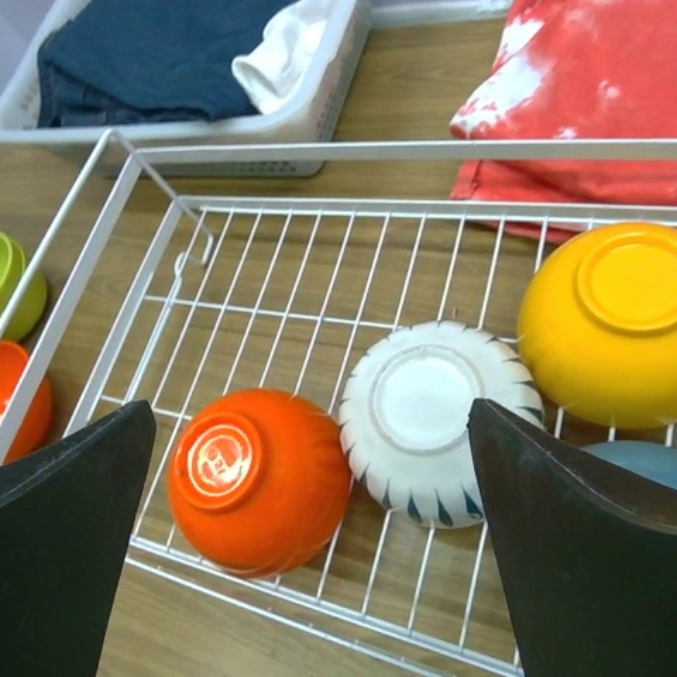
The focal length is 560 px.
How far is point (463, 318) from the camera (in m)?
0.387
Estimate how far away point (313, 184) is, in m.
0.485
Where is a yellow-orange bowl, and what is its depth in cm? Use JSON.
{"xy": [632, 316], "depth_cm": 24.9}
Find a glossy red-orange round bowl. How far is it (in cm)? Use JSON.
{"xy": [260, 478], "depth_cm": 28.0}
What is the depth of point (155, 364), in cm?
46.4
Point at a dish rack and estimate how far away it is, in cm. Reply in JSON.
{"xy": [253, 289], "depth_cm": 46.1}
